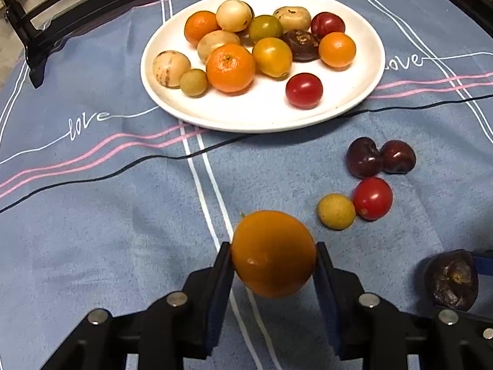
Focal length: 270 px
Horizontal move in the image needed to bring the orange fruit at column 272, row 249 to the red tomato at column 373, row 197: right.
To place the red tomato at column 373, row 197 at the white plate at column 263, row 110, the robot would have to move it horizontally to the left in the image.
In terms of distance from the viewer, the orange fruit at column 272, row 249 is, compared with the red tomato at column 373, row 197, closer.
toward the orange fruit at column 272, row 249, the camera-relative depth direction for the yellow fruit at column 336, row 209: closer
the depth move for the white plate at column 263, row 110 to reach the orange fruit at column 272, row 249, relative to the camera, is closer
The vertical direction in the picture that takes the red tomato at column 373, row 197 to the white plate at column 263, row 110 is up.
